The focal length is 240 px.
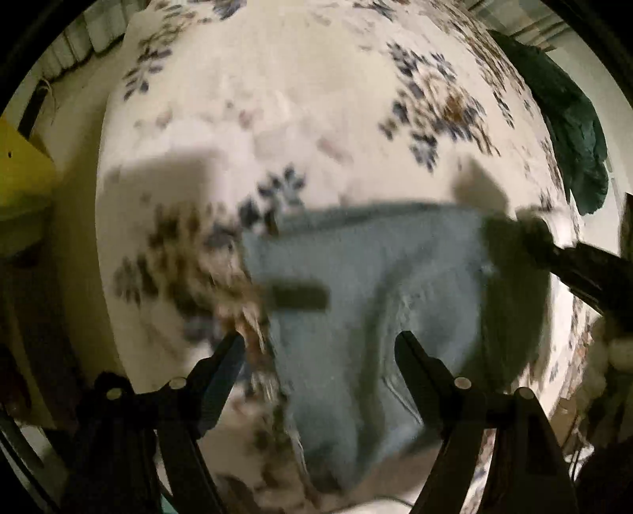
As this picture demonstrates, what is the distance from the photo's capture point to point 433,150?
0.999 ft

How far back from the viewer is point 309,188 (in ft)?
0.78

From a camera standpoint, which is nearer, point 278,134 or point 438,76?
point 278,134

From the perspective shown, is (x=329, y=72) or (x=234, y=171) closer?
(x=234, y=171)

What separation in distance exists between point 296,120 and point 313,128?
0.02m

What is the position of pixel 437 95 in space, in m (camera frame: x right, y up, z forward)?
(0.229, 0.330, 0.335)

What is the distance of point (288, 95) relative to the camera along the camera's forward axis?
0.790ft

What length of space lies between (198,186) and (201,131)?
6.7 centimetres

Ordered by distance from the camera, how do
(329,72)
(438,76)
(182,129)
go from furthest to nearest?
(438,76) → (329,72) → (182,129)

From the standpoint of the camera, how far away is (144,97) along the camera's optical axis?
0.18m

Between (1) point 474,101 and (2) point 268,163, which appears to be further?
(1) point 474,101

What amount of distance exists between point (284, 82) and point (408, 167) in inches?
7.72

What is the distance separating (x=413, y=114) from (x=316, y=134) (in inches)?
7.45

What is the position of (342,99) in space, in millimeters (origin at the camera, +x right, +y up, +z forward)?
(33, 225, 267)

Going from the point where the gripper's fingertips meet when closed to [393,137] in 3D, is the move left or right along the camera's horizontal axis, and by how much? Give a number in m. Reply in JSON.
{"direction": "right", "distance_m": 0.103}

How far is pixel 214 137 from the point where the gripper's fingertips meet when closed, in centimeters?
21.7

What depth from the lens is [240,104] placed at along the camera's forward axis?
22.1cm

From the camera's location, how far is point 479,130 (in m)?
0.37

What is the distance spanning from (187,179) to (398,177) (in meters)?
0.24

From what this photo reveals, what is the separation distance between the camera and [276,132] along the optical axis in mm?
231

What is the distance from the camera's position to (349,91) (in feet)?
0.90

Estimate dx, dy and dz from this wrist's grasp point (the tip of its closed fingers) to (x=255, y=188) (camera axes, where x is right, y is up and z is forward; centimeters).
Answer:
(-6.0, 11.1, 9.0)

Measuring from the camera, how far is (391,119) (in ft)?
0.95

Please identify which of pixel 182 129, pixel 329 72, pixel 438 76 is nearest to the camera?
pixel 182 129

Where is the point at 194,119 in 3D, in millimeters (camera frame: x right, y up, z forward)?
(-135, 162, 204)

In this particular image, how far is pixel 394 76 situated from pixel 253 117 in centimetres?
27.1
